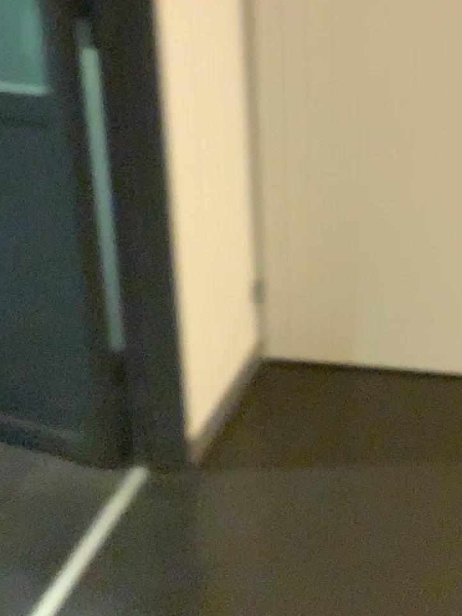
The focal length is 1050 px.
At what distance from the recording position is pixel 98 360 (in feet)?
9.01

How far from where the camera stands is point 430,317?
323 cm

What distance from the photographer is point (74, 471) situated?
288cm

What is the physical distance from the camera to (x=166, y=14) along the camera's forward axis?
2707 mm

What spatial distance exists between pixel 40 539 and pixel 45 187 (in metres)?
0.86

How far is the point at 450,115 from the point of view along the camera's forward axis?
296 centimetres

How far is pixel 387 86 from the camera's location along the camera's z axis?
2965 millimetres

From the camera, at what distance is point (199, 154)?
2966 mm

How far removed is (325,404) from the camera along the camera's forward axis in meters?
3.16

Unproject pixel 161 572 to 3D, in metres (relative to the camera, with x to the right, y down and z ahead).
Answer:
(-0.16, 0.61, 2.48)

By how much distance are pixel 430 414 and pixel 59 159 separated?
132 centimetres

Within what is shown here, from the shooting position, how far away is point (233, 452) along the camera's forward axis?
295 centimetres

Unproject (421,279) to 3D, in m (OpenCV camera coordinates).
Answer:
(0.58, -0.09, 3.19)

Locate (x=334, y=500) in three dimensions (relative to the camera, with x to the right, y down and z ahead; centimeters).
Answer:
(26, 49, 270)
